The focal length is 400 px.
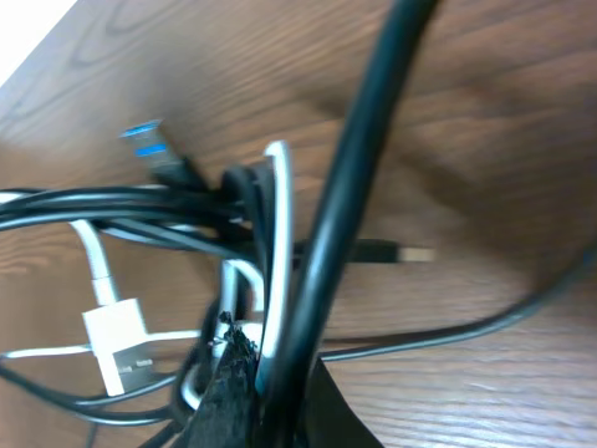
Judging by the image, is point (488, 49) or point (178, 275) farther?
point (178, 275)

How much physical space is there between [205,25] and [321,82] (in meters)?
0.140

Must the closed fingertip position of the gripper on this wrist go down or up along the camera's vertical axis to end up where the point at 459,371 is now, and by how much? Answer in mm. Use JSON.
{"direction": "down", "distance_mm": 26}

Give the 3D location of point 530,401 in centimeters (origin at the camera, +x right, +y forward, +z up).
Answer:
(8.5, 15.6, -6.5)

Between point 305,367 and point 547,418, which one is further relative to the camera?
point 547,418

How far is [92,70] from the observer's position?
0.429 metres

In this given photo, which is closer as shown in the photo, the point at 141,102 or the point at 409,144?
the point at 409,144

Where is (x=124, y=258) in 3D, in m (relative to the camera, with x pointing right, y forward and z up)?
(-0.146, 0.327, -0.029)

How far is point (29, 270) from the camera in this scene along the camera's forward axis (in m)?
0.440

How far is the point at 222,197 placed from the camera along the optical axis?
0.460 feet

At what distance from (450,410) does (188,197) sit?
5.34 inches

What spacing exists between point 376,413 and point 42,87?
0.573 metres

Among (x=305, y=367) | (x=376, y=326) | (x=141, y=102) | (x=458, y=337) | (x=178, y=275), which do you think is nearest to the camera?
(x=305, y=367)

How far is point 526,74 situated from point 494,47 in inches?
0.77

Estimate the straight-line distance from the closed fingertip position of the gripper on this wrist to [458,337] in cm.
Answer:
10.9

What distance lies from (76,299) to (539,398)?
0.365 metres

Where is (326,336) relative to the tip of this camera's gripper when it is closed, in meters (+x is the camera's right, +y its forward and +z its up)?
(0.023, 0.114, -0.023)

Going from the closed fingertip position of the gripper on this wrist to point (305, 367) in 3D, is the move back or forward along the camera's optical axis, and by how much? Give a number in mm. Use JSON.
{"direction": "back", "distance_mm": 25}

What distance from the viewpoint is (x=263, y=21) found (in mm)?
277

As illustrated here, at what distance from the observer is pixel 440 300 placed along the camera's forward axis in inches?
7.09

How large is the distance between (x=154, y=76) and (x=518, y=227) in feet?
1.017

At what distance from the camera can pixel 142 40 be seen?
1.223ft

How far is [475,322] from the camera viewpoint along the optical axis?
0.171m

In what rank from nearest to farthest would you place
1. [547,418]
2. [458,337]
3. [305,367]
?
[305,367] → [547,418] → [458,337]

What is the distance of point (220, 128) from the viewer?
0.929 feet

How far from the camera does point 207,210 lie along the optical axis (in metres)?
0.137

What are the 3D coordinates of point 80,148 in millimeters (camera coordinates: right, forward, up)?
(-236, 414, 81)
